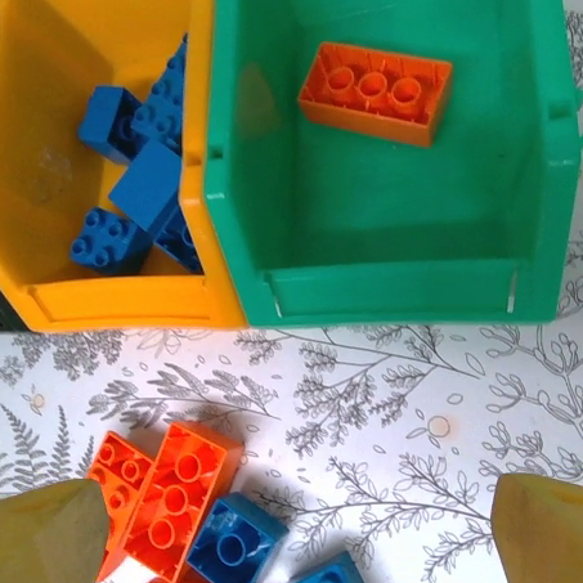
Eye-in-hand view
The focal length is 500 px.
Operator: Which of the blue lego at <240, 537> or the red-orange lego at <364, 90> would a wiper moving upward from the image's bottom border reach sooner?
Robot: the blue lego
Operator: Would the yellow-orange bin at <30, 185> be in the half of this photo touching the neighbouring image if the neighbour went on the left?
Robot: yes
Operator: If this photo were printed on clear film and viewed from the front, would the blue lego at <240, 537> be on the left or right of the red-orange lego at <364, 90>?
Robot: left
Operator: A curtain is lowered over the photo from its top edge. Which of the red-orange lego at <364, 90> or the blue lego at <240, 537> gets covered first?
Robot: the red-orange lego
